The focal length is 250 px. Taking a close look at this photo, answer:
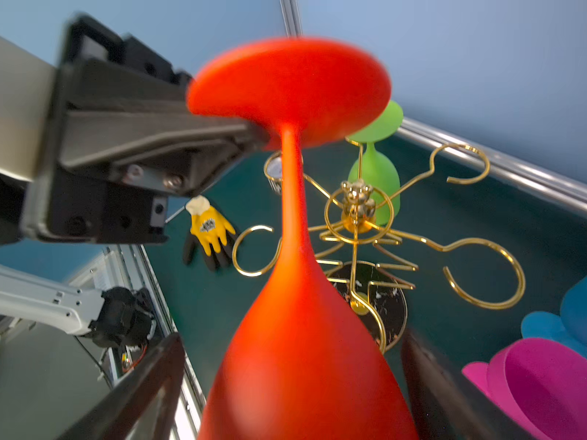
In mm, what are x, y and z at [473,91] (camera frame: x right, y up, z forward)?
(351, 236, 478)

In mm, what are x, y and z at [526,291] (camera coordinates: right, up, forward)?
(389, -111, 436)

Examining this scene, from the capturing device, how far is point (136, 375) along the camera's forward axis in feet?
0.238

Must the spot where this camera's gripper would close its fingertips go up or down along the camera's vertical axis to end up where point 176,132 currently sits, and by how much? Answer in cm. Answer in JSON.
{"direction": "up", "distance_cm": 7.3}

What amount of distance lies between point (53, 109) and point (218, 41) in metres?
0.656

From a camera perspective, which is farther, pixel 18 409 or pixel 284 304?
pixel 18 409

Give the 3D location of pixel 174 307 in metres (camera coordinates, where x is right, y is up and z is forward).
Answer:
(-0.276, -0.186, 0.578)

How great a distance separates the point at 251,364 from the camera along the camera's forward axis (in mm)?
69

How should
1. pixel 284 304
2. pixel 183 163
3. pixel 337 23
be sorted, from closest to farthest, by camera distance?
pixel 284 304, pixel 183 163, pixel 337 23

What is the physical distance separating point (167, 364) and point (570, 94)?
0.601 meters

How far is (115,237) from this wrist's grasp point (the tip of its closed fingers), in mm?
91

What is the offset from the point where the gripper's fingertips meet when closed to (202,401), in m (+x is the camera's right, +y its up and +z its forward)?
(-0.163, -0.264, 0.373)

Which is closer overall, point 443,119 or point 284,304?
point 284,304

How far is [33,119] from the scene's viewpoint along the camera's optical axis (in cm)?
9.6

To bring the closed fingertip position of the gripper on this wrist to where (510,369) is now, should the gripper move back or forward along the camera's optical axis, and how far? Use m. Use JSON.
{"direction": "forward", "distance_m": 0.206}

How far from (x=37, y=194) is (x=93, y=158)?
30 mm

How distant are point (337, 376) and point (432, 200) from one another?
0.579m

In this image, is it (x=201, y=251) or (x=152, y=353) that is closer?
(x=152, y=353)

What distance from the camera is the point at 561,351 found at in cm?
27.2

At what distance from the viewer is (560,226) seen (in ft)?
1.545

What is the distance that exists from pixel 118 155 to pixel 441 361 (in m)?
0.129

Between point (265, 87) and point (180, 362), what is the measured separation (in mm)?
98

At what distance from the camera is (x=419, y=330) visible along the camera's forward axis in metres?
0.444

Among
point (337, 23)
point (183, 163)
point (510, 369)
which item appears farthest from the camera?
point (337, 23)

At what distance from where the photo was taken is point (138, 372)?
0.073m

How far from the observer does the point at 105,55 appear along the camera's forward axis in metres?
0.113

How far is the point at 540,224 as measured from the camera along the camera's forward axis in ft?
1.578
